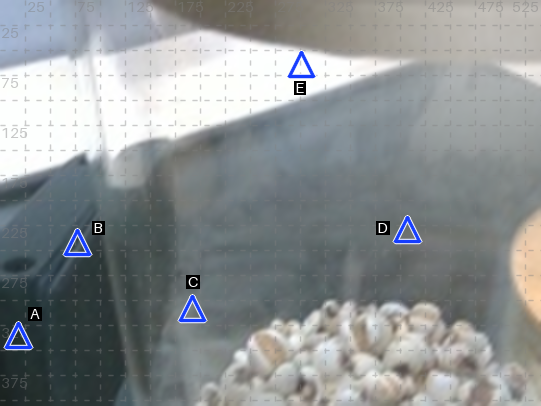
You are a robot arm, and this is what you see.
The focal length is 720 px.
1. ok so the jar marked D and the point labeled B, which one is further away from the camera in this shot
point labeled B
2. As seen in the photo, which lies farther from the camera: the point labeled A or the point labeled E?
point labeled A
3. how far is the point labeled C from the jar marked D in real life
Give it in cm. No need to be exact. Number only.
2
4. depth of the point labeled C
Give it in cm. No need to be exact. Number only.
6
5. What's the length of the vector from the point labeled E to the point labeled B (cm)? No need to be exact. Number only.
4
